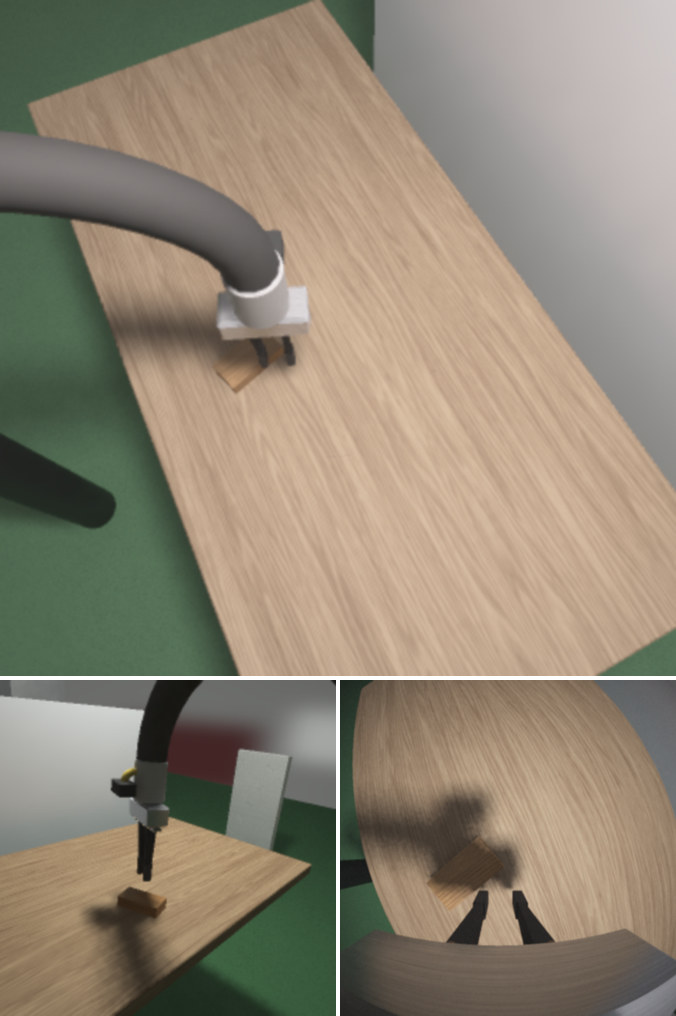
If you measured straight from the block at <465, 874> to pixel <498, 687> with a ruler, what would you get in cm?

32

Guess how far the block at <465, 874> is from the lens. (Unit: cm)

18

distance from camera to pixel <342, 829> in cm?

82

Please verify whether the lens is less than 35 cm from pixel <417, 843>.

yes

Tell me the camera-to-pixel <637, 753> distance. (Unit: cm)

22

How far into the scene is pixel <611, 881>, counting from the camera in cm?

21

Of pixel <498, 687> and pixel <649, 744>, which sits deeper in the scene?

pixel <649, 744>

